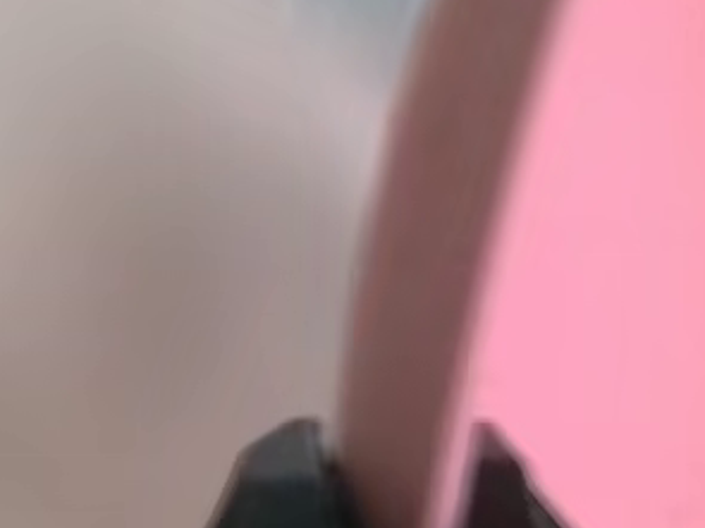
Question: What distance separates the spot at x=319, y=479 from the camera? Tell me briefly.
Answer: 73mm.

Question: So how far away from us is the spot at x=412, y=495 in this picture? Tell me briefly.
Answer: About 69mm.

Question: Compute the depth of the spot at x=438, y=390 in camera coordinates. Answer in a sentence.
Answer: The depth is 70mm.

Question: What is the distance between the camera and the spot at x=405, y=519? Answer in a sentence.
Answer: The depth is 69mm.

